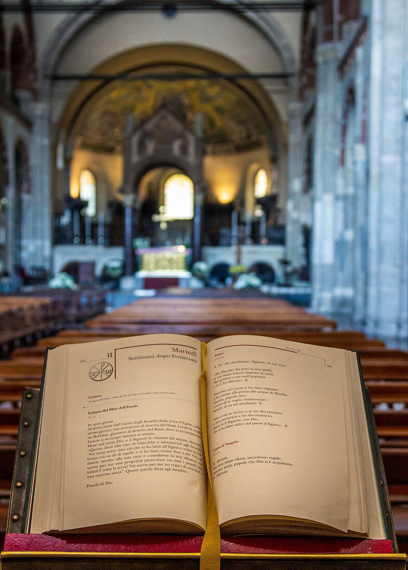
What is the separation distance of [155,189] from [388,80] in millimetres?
23165

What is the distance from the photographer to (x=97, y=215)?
27469 millimetres

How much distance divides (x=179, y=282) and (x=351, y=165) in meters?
7.19

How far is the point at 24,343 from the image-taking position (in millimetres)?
7043

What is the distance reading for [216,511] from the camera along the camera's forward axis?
3.49 feet

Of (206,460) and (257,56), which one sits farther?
(257,56)

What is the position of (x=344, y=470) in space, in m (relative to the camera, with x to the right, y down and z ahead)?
(0.32, 0.42, 1.14)

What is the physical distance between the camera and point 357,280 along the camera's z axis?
31.8 ft

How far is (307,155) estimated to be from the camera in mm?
16922

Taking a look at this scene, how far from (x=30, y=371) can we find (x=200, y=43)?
21.8 metres

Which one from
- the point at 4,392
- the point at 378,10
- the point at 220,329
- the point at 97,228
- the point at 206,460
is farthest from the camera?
the point at 97,228

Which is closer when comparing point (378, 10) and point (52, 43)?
point (378, 10)

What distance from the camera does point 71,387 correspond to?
4.05ft

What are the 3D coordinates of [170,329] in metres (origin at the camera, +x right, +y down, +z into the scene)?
(-0.22, 0.29, 3.25)

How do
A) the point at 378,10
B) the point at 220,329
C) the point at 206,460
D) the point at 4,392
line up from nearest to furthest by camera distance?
the point at 206,460
the point at 4,392
the point at 220,329
the point at 378,10

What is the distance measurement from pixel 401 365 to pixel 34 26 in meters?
21.1

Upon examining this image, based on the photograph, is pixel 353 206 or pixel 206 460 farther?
pixel 353 206

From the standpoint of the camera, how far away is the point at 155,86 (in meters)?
25.1

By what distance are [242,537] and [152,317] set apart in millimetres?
3021

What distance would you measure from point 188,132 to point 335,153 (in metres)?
9.05

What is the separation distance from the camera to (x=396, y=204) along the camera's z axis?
8.04 m

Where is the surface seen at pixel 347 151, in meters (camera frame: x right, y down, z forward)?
(3.56, -3.31, 12.54)

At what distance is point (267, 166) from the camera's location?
25.3 meters
